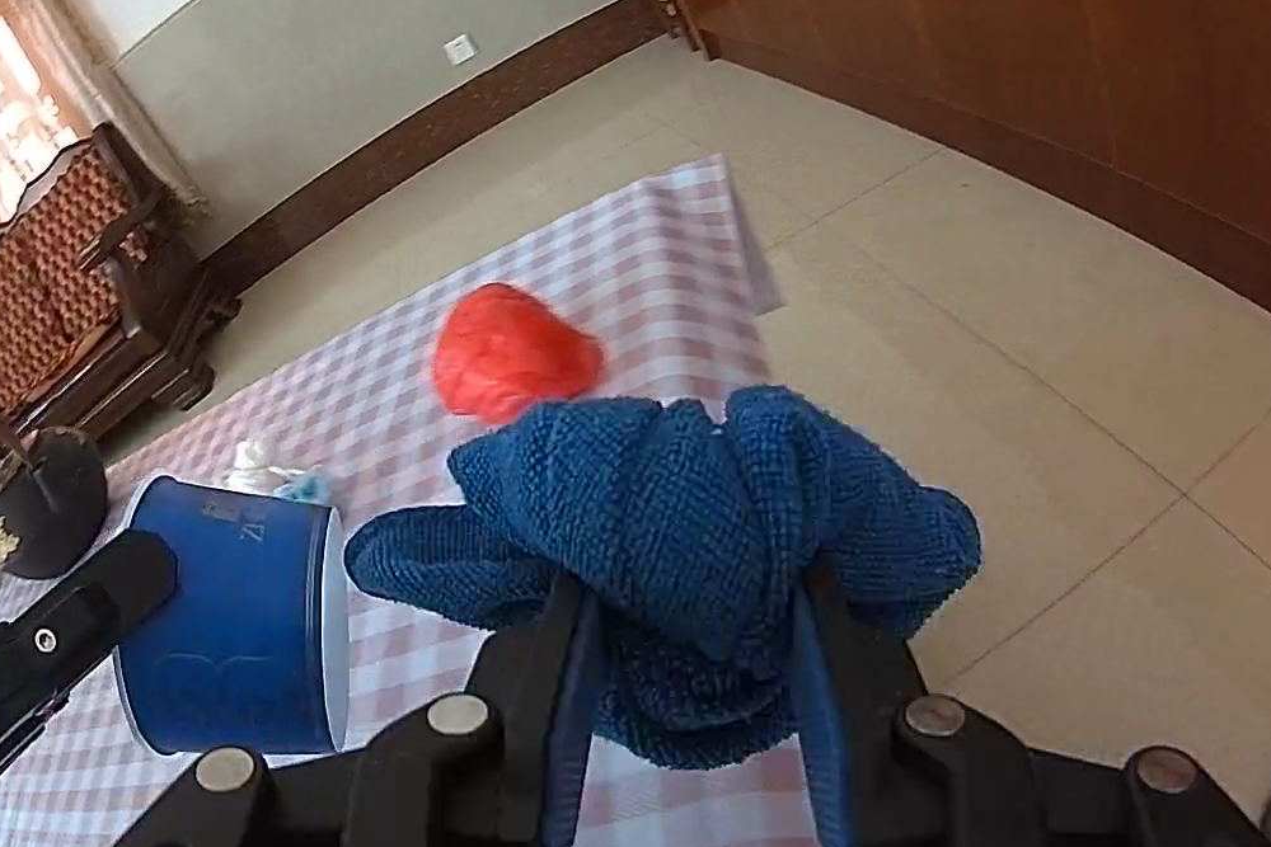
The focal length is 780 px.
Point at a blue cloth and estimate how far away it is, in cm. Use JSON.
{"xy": [697, 523], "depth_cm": 10.4}
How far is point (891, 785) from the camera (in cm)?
7.1
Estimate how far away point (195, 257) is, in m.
2.384
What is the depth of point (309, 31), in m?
2.204
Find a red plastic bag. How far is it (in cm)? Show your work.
Position in the image: (506, 352)
Edges: (474, 416), (549, 310)
Size in pixels = √((549 − 474)² + (416 − 310)²) = 130 px
Actual size ≈ 5.6 cm
Depth = focal length × actual size / size in pixels = 780 × 5.6 / 130 = 33.6 cm
